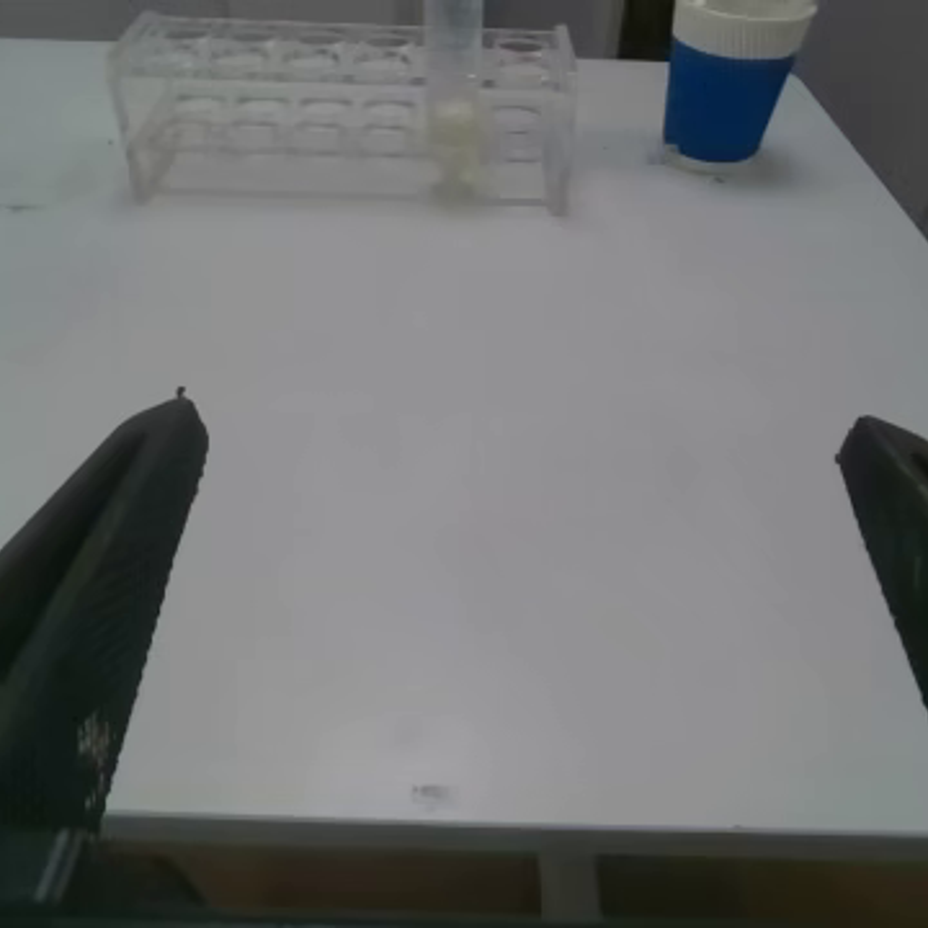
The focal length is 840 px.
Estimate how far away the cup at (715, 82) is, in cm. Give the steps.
Actual size ≈ 6.2 cm
Opposite edges: (671, 78), (781, 88)
Apparent size = sqrt((781 - 671)^2 + (88 - 78)^2) = 110 px
Depth = focal length * actual size / apparent size = 840 * 6.2 / 110 = 47.3 cm
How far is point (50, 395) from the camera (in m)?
0.34
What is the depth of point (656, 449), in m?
0.33
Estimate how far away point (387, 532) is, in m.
0.30
